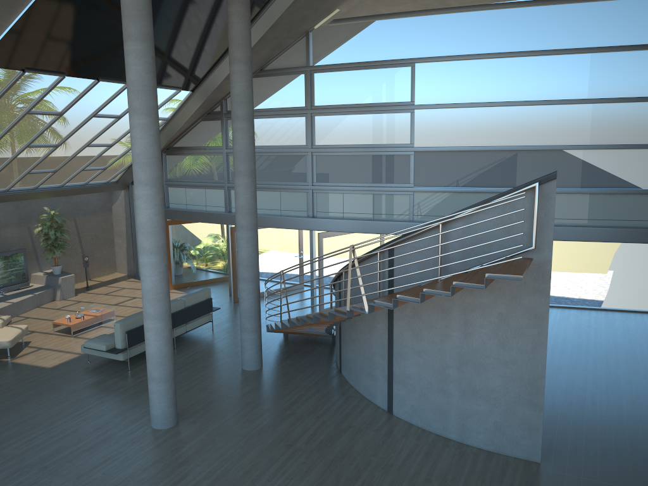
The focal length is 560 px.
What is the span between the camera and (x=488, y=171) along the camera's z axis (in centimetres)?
1187

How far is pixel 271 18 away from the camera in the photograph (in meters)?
11.2

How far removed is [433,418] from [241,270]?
4085mm

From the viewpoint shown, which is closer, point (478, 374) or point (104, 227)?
point (478, 374)

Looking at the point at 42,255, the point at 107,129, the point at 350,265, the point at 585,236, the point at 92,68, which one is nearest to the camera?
the point at 350,265

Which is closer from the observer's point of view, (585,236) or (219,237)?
(585,236)

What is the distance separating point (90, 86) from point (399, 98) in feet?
20.5

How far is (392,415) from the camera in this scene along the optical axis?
8.34m

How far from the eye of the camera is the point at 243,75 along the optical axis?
9.21 metres

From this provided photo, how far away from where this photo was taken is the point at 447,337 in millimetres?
7438

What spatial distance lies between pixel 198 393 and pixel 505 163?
24.9 feet

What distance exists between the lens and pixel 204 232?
638 inches

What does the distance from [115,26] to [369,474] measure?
780 cm

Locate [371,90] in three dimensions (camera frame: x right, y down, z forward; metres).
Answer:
(1.06, -3.37, 12.44)

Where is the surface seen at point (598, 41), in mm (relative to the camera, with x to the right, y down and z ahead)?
(5346, -3919, 10911)

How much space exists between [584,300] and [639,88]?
18.1ft

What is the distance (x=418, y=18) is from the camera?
38.8 ft

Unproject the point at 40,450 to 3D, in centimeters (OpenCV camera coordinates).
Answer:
(-380, 277, 751)

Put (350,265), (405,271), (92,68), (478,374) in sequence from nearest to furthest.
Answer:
(350,265) < (478,374) < (405,271) < (92,68)

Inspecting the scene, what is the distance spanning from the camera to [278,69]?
13279mm

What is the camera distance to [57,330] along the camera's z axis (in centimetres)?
1249

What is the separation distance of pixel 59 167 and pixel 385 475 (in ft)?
35.1
